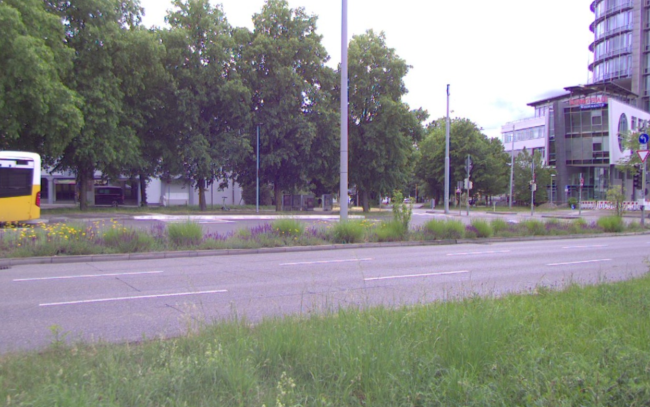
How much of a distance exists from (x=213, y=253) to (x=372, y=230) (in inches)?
267

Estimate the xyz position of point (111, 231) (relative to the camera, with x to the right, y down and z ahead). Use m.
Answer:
(-6.08, 0.78, 13.98)

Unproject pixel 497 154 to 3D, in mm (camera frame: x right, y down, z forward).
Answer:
(23362, -6538, 74435)

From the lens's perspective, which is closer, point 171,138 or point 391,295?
point 391,295

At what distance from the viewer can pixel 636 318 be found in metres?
5.70

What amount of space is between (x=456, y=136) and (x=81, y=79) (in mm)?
53541

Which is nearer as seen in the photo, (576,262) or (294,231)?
(576,262)

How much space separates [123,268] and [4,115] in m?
15.7

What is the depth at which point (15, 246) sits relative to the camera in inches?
485

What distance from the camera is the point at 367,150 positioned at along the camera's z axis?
1603 inches

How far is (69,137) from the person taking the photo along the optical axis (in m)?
26.9

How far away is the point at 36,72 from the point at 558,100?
73.9 metres

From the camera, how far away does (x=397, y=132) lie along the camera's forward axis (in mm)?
40840

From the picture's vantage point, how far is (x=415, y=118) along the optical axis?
4259 cm

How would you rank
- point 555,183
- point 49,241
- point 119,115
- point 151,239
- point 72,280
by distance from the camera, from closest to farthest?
point 72,280, point 49,241, point 151,239, point 119,115, point 555,183

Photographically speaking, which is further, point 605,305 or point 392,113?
point 392,113

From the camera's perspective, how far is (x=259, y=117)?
121 ft

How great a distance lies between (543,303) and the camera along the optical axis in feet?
21.3

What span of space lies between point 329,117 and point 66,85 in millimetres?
18895

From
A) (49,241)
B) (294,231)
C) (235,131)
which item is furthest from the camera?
(235,131)

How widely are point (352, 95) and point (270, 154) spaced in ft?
28.8

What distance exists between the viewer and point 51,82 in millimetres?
22545

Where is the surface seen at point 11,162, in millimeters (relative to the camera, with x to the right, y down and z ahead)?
(-12665, -1586, 19347)
